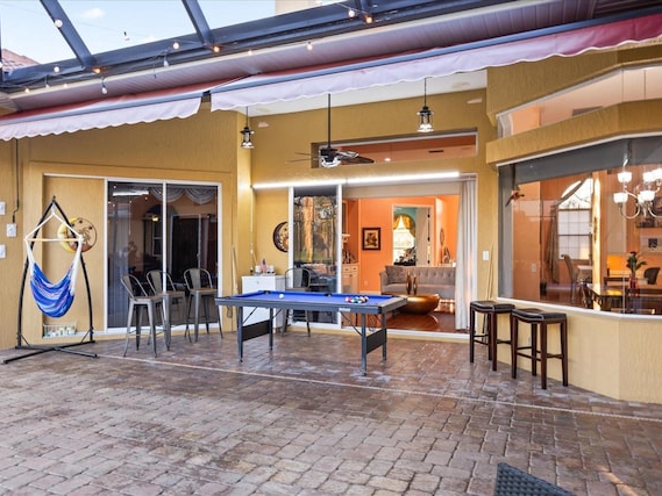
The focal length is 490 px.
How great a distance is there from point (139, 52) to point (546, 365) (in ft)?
19.1

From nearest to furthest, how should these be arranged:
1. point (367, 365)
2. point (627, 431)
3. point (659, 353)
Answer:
point (627, 431) → point (659, 353) → point (367, 365)

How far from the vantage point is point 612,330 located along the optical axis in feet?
16.5

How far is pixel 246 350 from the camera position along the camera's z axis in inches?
284

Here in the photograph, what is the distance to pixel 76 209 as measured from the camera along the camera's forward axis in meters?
7.93

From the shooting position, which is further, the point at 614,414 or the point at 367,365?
the point at 367,365

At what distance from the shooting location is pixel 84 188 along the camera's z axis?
798 centimetres

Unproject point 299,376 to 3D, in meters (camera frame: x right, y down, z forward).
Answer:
(-0.37, 1.53, 5.81)

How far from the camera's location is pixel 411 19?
459 cm

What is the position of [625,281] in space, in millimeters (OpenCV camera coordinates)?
(3006, 345, 5063)

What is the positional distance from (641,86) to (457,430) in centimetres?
384

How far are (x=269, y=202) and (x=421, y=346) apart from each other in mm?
3972

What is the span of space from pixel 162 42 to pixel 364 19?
2.47 meters

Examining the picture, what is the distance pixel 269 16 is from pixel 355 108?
3.67 meters

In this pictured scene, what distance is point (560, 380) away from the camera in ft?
18.4

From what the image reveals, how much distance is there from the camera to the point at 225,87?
490 cm

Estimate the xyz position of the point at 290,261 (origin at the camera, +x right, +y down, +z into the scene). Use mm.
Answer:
(-753, 258, 9019)

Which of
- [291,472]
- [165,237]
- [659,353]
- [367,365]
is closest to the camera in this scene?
[291,472]

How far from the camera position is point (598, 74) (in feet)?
17.1

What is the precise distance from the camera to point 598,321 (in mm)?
5180

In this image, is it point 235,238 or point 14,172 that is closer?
point 14,172

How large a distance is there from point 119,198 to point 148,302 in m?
2.41

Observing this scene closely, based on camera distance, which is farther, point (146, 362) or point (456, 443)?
point (146, 362)
